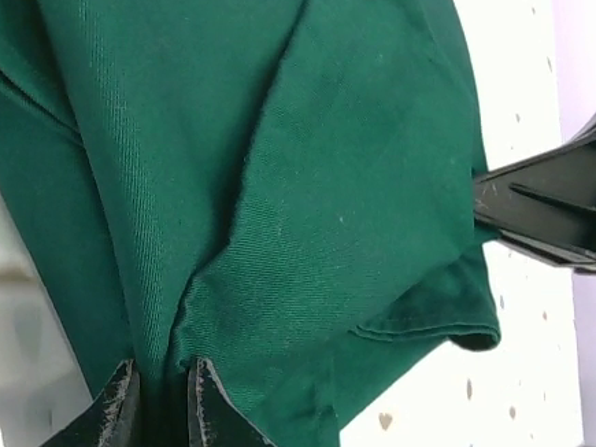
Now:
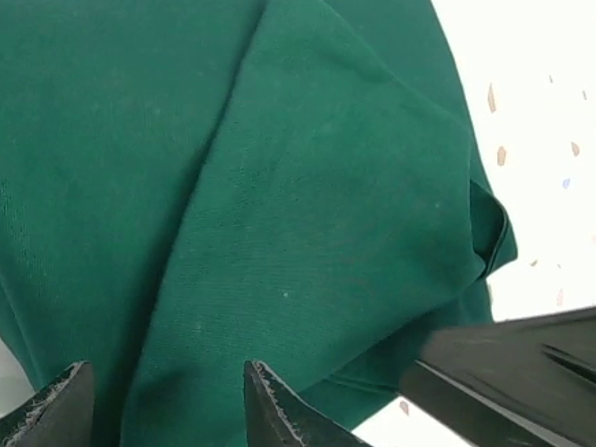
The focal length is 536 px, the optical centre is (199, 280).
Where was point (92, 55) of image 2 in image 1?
out of view
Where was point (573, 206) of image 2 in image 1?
hidden
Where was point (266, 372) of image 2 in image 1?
on the gripper
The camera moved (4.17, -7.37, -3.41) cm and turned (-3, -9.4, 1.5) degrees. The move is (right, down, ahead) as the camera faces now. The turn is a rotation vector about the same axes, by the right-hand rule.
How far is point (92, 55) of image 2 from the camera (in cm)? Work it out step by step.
Match in image 1: out of view, so can't triangulate
Depth ≈ 17.0 cm
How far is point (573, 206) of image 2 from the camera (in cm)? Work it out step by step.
Match in image 1: hidden, so can't triangulate
Depth ≈ 48.3 cm
